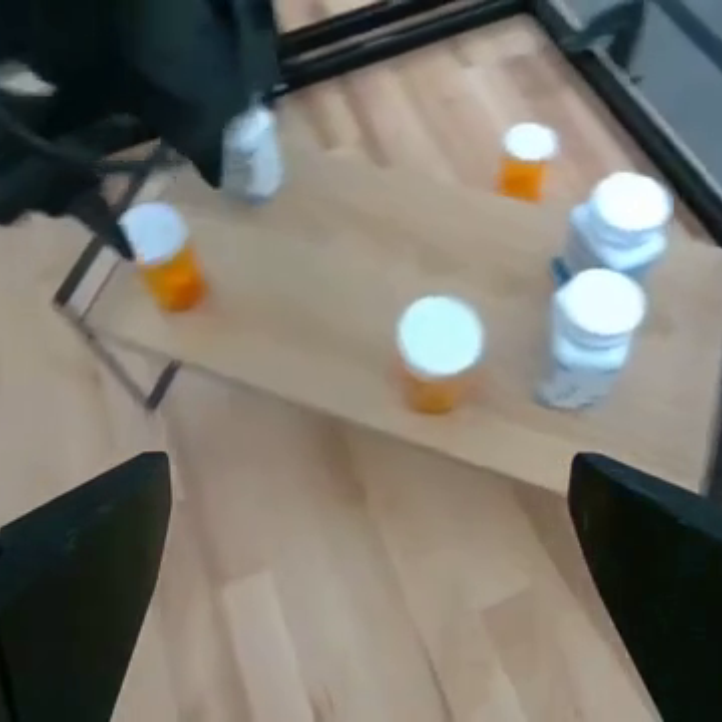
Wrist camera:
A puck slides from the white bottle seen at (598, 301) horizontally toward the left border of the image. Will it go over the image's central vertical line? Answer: Yes
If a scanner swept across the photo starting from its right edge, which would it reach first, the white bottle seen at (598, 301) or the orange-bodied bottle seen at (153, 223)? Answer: The white bottle
